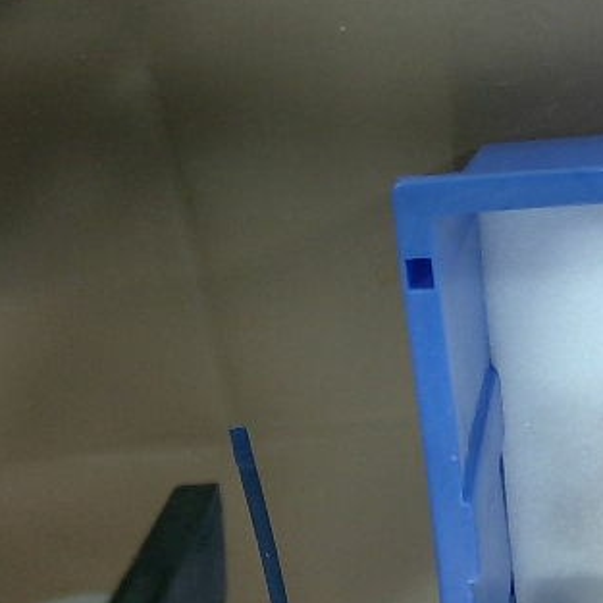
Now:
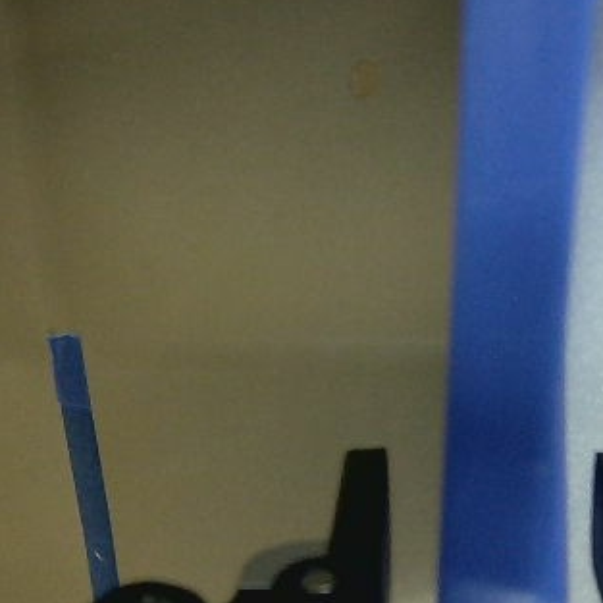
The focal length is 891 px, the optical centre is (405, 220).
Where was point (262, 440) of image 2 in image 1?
[354, 473]
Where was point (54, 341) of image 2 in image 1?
[232, 431]
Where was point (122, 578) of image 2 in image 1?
[282, 565]
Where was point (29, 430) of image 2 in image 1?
[221, 484]
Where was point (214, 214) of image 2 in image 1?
[314, 353]
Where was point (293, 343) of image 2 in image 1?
[365, 418]
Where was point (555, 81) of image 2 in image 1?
[440, 345]
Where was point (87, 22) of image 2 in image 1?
[237, 261]
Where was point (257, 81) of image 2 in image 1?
[329, 283]
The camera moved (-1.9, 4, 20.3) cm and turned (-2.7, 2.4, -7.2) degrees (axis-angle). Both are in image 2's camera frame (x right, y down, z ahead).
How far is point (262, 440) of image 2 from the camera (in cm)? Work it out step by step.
In image 1: (354, 473)
Lens distortion: small
With the camera's turn undone = (354, 473) rotated by (2.7, -2.4, 7.2) degrees = (289, 419)
Parallax in x = 289 - 262 = 27 px
Pixels from centre = 289 - 405 = -116 px
Depth = (focal length × move right - pixels from centre × move ahead) / parallax = (891 × (-1.9) - (-116) × 20.3) / 27 = (-1692.9 - (-2354.8)) / 27 = 661.9 / 27 = 24.5 cm
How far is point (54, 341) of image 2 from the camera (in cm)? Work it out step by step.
In image 1: (232, 431)
Lens distortion: small
With the camera's turn undone = (232, 431) rotated by (2.7, -2.4, 7.2) degrees = (172, 363)
Parallax in x = 172 - 54 = 118 px
Pixels from centre = 172 - 405 = -233 px
Depth = (focal length × move right - pixels from centre × move ahead) / parallax = (891 × (-1.9) - (-233) × 20.3) / 118 = (-1692.9 - (-4729.9)) / 118 = 3037 / 118 = 25.7 cm
